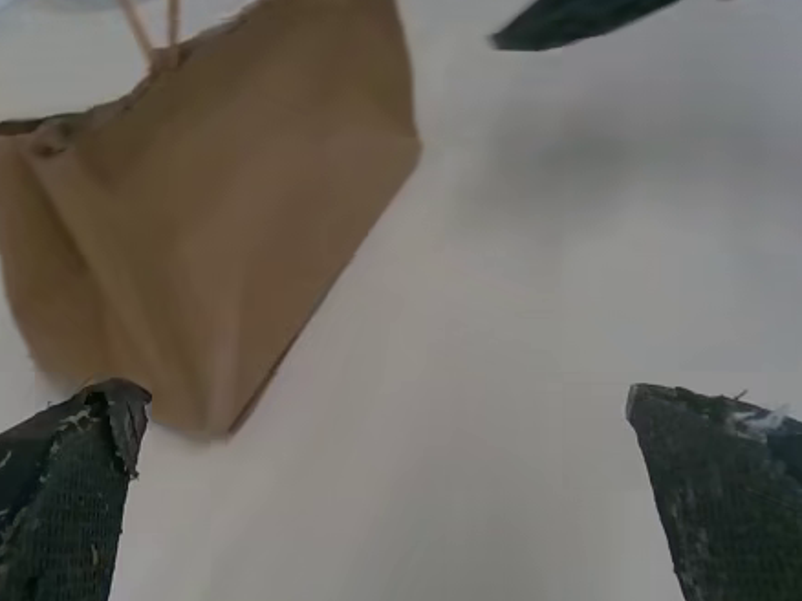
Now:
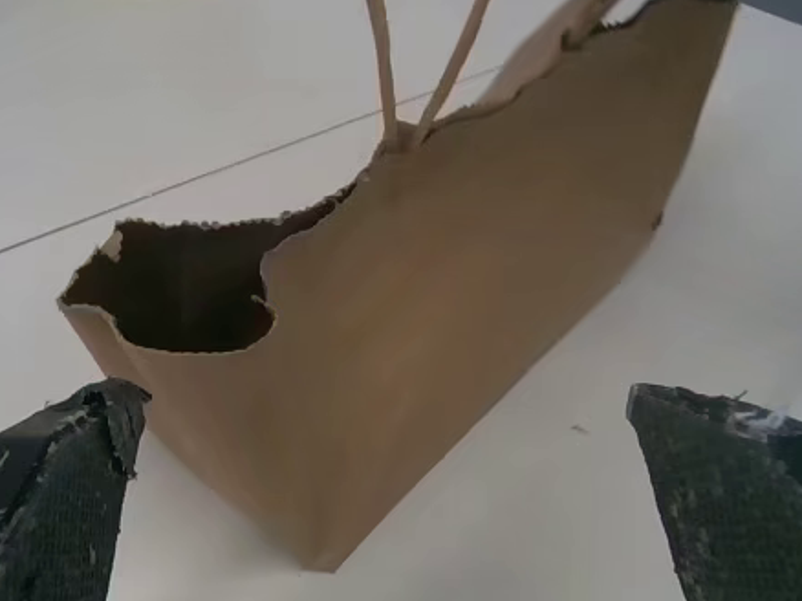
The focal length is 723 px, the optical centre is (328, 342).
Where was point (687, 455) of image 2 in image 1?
on the gripper
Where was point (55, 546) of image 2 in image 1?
on the gripper
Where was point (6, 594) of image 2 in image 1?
on the gripper
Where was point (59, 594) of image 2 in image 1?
on the gripper
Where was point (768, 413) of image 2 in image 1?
on the gripper
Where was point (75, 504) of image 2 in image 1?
on the gripper
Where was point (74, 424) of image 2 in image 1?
on the gripper
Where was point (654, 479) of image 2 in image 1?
on the gripper
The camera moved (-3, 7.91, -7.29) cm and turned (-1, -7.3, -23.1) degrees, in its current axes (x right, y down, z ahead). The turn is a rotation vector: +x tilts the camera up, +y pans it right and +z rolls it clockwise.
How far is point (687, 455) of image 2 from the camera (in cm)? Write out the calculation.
Match in image 1: it moves with the camera, so can't triangulate
Depth: about 8.8 cm
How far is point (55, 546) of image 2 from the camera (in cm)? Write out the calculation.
Match in image 1: it moves with the camera, so can't triangulate
Depth: about 7.4 cm
